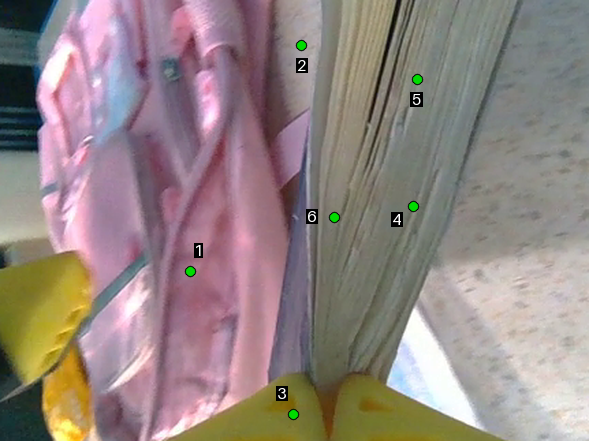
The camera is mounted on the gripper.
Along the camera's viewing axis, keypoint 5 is 9 cm out.
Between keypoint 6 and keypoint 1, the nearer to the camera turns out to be keypoint 6.
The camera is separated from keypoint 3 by 8 cm.
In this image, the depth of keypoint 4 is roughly 9 cm.
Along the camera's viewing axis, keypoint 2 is 30 cm out.
